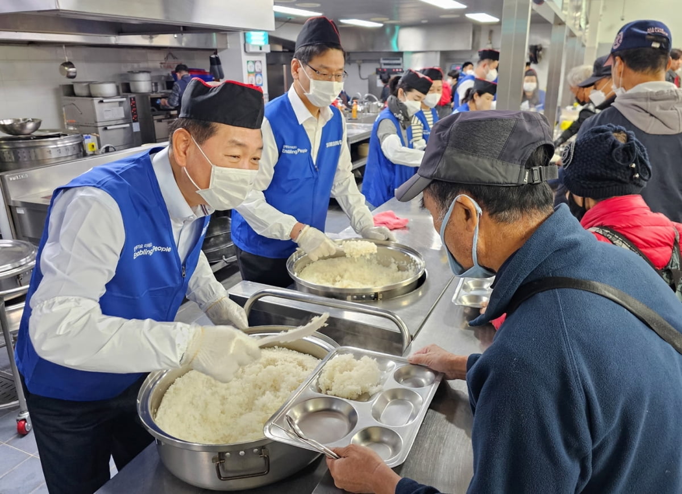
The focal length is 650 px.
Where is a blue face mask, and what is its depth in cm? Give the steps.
Position in the image: (451, 258)
Edge pixels: (454, 198), (471, 277)
Size in pixels = sqrt((471 - 454)^2 + (277 - 198)^2) = 81 px
Physical size ≈ 14.1 cm
Distance = focal length * physical size / size in pixels = 650 * 14.1 / 81 = 113.1 cm
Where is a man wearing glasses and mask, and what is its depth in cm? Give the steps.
Position in the image: (301, 166)
Edge pixels: (279, 285), (330, 20)
Size in pixels = sqrt((330 - 279)^2 + (285 - 20)^2) = 270 px
Physical size ≈ 94.0 cm
Distance = focal length * physical size / size in pixels = 650 * 94.0 / 270 = 226.3 cm
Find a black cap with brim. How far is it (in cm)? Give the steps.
Position in the image: (483, 150)
Edge pixels: (395, 190), (551, 136)
Size in pixels = sqrt((551 - 395)^2 + (190 - 136)^2) = 165 px
Physical size ≈ 26.5 cm
Distance = focal length * physical size / size in pixels = 650 * 26.5 / 165 = 104.4 cm
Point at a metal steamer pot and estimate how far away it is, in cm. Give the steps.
Position in the image: (369, 292)
Edge pixels: (292, 278), (425, 269)
Size in pixels = sqrt((425 - 292)^2 + (278 - 269)^2) = 133 px
Physical size ≈ 39.6 cm
Distance = focal length * physical size / size in pixels = 650 * 39.6 / 133 = 193.5 cm
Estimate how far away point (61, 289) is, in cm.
125.6
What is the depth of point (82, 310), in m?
1.248
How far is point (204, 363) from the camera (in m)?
1.294
